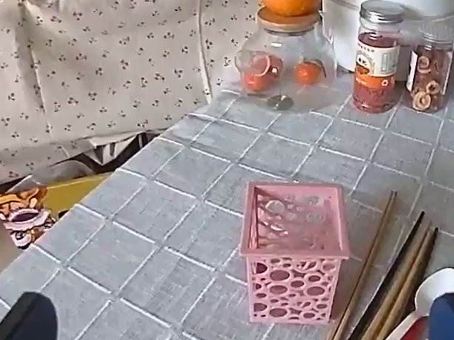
**What is the true length of the pink basket, not its size in pixels?
Options: 52.9 centimetres | 24.8 centimetres | 5.4 centimetres | 11.6 centimetres**
11.6 centimetres

**Where along the depth axis is the pink basket, counting from the camera?
Options: 74.6 centimetres | 52.1 centimetres | 25.4 centimetres | 36.4 centimetres**
36.4 centimetres

**width check, the pink basket vs 10 centimetres: is it wider
Options: No | Yes**
No

**Measure how far the pink basket near <296, 227> and the white spoon near <444, 280> are from each other.
Options: 15.0 centimetres | 25.2 centimetres | 70.7 centimetres | 42.2 centimetres**
15.0 centimetres

